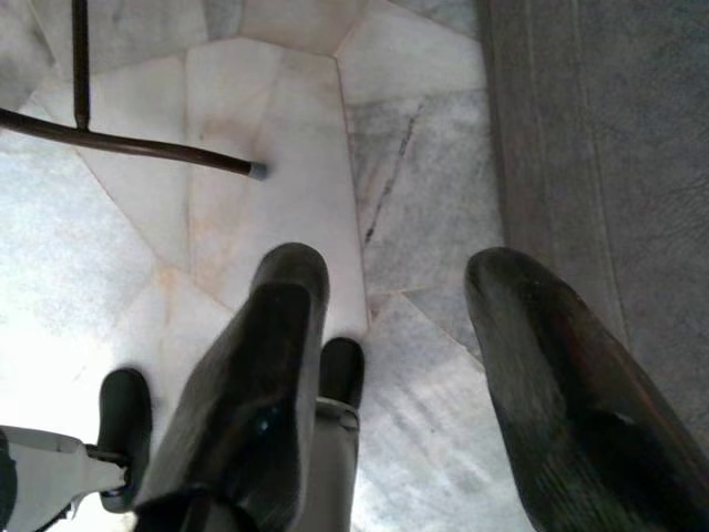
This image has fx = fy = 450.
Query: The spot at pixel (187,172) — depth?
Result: 26.9 in
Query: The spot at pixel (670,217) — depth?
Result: 9.7 in
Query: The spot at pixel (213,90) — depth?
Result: 27.5 in
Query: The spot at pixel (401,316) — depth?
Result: 25.7 in
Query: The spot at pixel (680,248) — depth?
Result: 9.5 in
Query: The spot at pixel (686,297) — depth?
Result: 9.5 in
